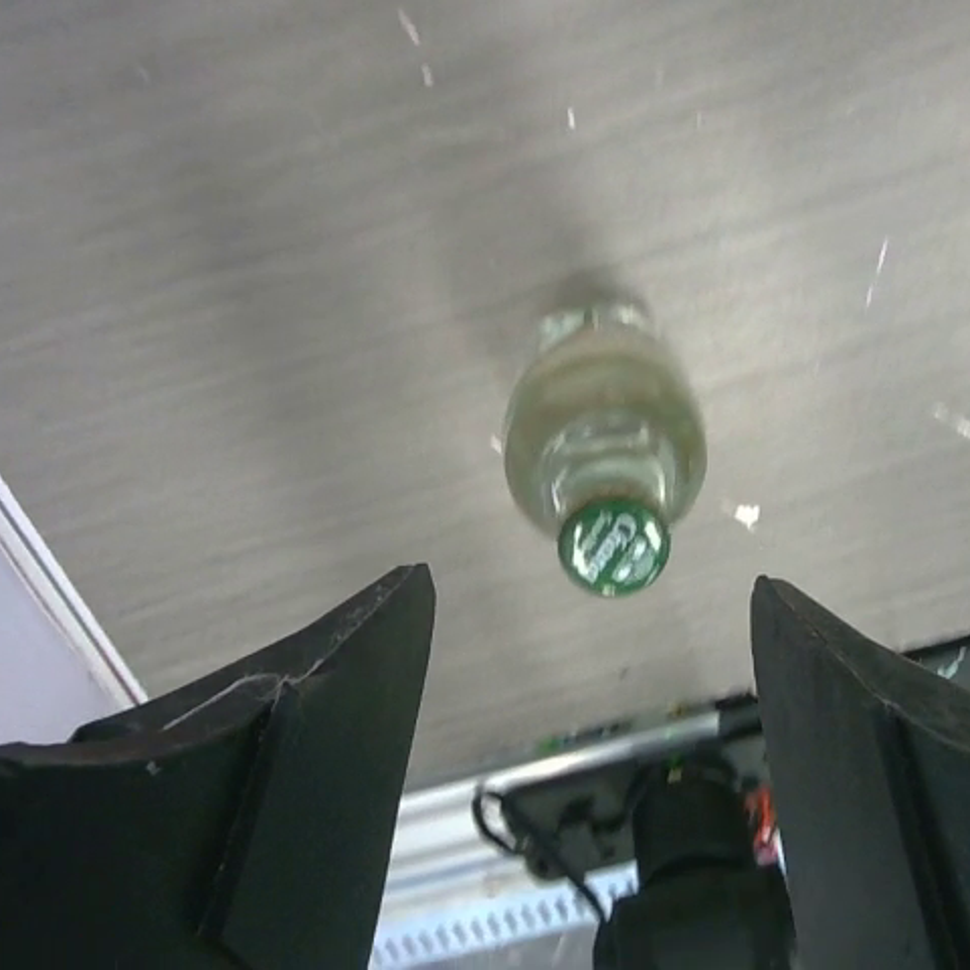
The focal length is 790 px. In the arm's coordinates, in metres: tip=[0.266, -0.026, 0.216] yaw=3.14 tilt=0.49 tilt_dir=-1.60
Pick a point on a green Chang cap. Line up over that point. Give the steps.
Green Chang cap: at (615, 544)
Where the gripper would land: (588, 487)
Offset right in the image ≈ 0.007 m
Offset up in the image ≈ -0.012 m
Image right, in the arm's axes = (cos(yaw), sin(yaw)) = (cos(3.14), sin(3.14)) = (-1.000, 0.002)
Image up, in the arm's axes = (-sin(yaw), cos(yaw)) = (-0.002, -1.000)
Move = offset right × image right + offset up × image up = 0.007 × (-1.000, 0.002) + (-0.012) × (-0.002, -1.000) = (-0.007, 0.012) m
Target = tip + move = (0.266, -0.026) + (-0.007, 0.012) = (0.259, -0.014) m
Length of the move = √((-0.007)² + 0.012²) = 0.014 m
Already lined up (within 0.02 m)? 0.014 < 0.02, so yes
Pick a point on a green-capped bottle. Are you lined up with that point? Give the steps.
Green-capped bottle: at (607, 455)
Where the gripper would land: (588, 487)
Offset right in the image ≈ 0.005 m
Offset up in the image ≈ 0.003 m
Image right, in the arm's axes = (cos(yaw), sin(yaw)) = (cos(3.14), sin(3.14)) = (-1.000, 0.002)
Image up, in the arm's axes = (-sin(yaw), cos(yaw)) = (-0.002, -1.000)
Move = offset right × image right + offset up × image up = 0.005 × (-1.000, 0.002) + 0.003 × (-0.002, -1.000) = (-0.005, -0.003) m
Target = tip + move = (0.266, -0.026) + (-0.005, -0.003) = (0.261, -0.029) m
Length of the move = √((-0.005)² + (-0.003)²) = 0.006 m
Lined up (within 0.02 m)? 0.006 < 0.02, so yes
